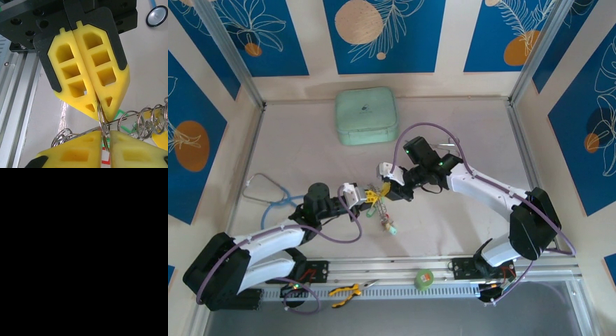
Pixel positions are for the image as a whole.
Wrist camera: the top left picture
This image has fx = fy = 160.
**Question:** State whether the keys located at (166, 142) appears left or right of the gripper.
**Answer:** right

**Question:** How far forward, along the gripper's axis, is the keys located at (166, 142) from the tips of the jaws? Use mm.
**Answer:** 98 mm

